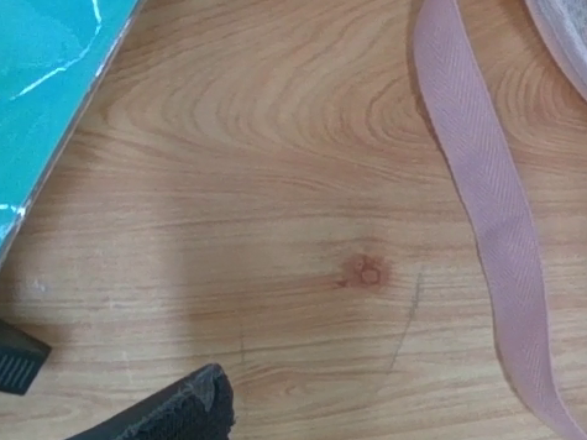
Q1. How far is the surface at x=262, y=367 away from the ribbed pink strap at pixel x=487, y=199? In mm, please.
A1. Around 89 mm.

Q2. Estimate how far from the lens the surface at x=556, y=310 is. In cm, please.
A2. The depth is 25.4 cm.

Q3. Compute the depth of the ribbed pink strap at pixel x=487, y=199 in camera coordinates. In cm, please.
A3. 25.4 cm.

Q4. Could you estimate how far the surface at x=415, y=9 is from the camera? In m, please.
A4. 0.255 m from the camera.

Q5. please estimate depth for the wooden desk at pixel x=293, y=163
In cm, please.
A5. About 25.4 cm.

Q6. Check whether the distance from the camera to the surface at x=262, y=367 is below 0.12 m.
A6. No

